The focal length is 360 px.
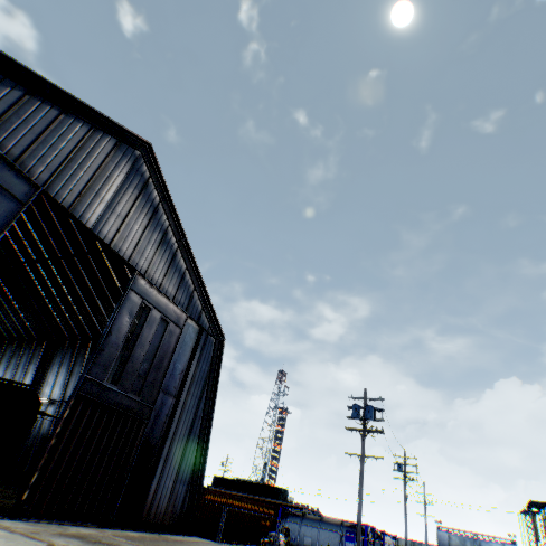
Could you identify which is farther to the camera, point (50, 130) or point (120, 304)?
point (120, 304)

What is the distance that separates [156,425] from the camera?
19.1m

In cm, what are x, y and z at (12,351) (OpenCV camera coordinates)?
(-2413, 730, 3425)

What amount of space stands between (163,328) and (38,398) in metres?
6.83

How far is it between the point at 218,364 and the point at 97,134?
597 inches

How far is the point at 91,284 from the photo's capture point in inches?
1070

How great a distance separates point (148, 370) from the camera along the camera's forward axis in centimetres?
1880

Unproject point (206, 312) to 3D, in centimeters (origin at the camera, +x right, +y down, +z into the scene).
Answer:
(-434, 259, 2370)

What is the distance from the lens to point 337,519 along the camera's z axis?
2717 centimetres

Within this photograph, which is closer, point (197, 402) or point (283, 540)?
point (197, 402)

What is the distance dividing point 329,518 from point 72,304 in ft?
85.1

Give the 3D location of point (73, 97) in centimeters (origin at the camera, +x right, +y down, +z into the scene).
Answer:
(-873, -768, 1580)

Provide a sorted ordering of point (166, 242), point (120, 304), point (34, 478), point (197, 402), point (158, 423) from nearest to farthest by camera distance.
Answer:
1. point (34, 478)
2. point (120, 304)
3. point (158, 423)
4. point (166, 242)
5. point (197, 402)

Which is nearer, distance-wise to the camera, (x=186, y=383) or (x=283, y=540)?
(x=186, y=383)

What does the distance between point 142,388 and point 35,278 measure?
17.5 metres

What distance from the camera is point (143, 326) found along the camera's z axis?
1863cm

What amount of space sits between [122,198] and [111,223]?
154cm

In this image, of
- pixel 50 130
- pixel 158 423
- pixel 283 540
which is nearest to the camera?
pixel 50 130

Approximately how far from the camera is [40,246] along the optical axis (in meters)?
27.1

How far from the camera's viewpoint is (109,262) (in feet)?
83.2

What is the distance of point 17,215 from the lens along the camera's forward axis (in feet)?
44.7

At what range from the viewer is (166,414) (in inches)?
779

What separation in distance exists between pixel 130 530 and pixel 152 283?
37.5ft
